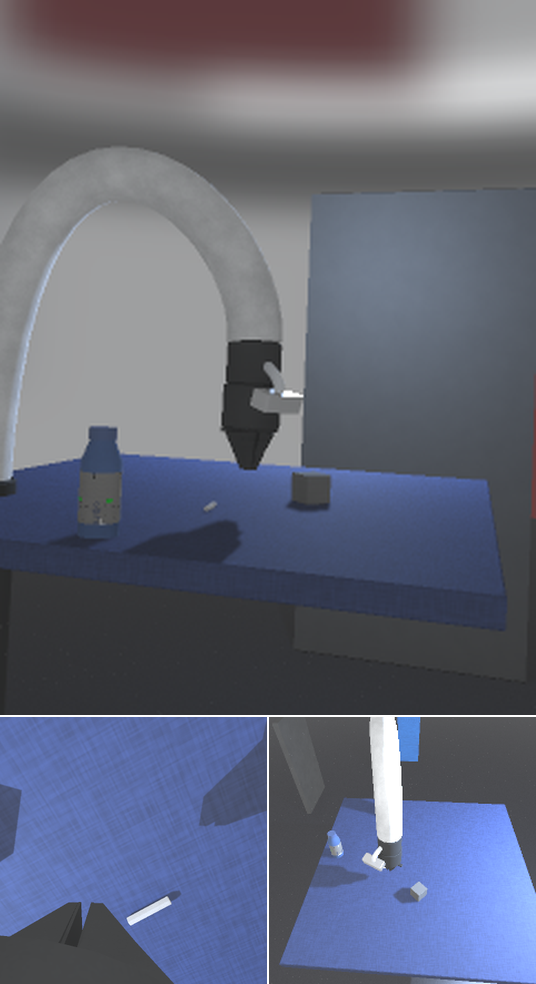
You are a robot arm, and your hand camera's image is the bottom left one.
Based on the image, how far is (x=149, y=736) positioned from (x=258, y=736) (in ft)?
0.222

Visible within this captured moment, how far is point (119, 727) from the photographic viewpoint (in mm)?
117

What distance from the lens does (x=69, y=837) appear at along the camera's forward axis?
0.133 meters

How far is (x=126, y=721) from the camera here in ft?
0.382

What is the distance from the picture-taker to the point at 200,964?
0.172m

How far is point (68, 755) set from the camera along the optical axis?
119 millimetres

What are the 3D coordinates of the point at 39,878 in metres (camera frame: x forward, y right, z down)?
(0.140, -0.069, 0.020)

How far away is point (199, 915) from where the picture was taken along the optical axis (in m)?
0.158

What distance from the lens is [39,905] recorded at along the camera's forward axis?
0.146 metres

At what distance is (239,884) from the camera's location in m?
0.153

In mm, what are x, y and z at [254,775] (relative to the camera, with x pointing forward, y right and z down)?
(131, 78, -49)

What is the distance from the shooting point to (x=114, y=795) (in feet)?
0.419

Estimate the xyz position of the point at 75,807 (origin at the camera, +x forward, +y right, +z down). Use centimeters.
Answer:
(12.8, -3.8, -2.8)

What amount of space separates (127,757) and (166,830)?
53 millimetres

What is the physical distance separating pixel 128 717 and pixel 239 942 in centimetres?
18.9
